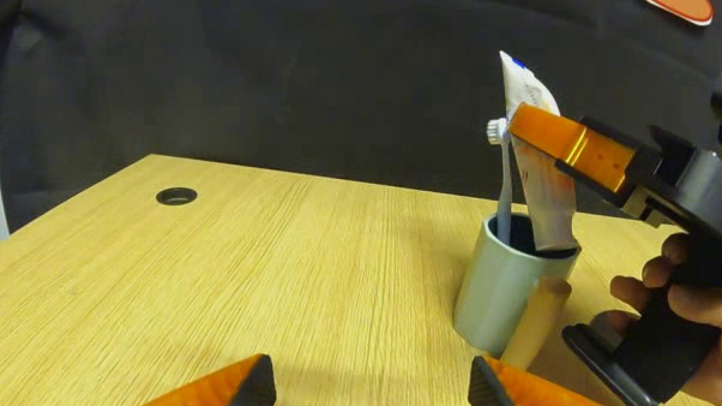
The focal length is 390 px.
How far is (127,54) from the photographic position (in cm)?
53.4

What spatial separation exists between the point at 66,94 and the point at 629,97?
103.0 centimetres

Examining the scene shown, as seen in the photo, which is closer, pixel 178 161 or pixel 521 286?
pixel 521 286

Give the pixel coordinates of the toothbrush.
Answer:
[506,192]

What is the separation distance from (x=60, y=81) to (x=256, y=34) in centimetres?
46.1

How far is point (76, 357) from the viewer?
0.702 feet

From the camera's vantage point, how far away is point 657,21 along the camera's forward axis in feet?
1.310

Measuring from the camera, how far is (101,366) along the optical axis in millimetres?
214

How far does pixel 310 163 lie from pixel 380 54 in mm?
227

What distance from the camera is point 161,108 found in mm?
584

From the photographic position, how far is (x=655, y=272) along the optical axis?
0.498ft

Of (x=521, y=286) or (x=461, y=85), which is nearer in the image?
(x=521, y=286)

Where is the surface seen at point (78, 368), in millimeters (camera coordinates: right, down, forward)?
(-216, 140, 205)

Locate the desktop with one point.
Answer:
(230, 290)

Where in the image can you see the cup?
(500, 299)

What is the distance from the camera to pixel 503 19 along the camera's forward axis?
454 mm

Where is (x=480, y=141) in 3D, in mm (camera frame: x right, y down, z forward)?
(181, -107, 557)

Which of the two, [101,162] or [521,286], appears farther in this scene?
[101,162]

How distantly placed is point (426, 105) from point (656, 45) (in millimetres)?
407

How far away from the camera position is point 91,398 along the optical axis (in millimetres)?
184
